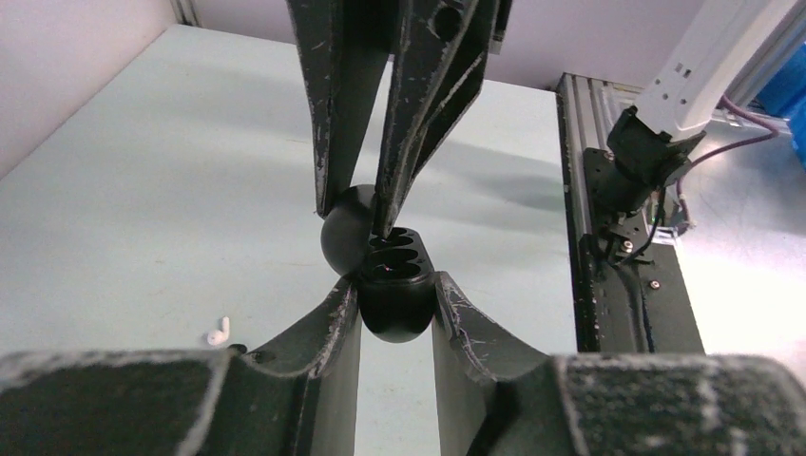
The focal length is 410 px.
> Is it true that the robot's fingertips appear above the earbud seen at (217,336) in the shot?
Yes.
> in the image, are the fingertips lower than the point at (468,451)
No.
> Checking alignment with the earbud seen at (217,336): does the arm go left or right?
Easy: left.
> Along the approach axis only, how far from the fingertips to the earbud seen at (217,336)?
The earbud seen at (217,336): 95 millimetres.
